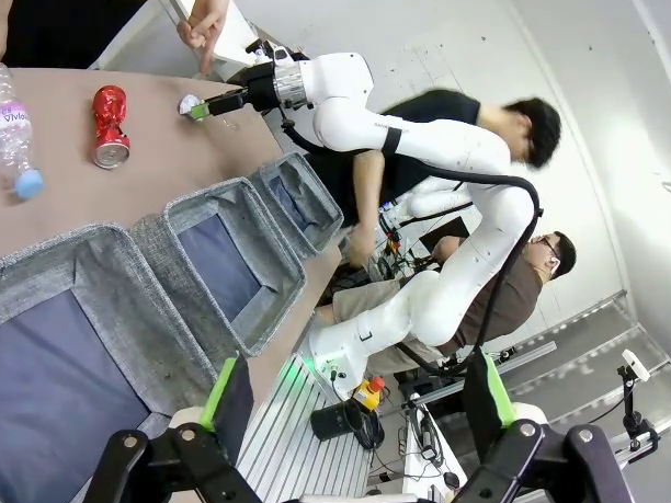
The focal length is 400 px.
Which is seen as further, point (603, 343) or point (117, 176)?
point (603, 343)

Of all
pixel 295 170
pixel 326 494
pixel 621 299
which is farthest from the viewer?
pixel 621 299

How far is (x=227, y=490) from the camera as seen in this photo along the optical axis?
78 mm

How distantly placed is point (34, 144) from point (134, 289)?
232mm

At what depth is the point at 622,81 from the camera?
213.2cm

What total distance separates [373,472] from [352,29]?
3.47 metres

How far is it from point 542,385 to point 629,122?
234.6 centimetres

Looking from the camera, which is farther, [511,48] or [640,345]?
[511,48]

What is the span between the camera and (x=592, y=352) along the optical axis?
9.961 feet

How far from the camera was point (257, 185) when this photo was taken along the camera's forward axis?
769 millimetres

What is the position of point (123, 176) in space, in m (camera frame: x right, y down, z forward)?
(-0.302, -0.107, 0.506)

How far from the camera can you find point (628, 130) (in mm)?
2320

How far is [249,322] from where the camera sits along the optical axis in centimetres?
61.8

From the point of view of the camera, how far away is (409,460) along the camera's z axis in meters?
1.03

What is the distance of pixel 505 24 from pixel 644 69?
1561 millimetres

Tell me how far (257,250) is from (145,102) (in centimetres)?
34.3

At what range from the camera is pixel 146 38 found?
136.6 centimetres

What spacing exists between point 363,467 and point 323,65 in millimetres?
1007

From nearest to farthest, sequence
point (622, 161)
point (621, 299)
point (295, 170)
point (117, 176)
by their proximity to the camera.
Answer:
point (117, 176)
point (295, 170)
point (622, 161)
point (621, 299)

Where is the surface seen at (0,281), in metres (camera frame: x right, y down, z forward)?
(-0.279, 0.023, 0.246)

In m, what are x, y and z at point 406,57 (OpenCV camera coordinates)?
(0.635, -1.749, 3.264)

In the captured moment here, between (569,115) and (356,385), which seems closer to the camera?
(356,385)

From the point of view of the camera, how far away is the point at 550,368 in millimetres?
3228
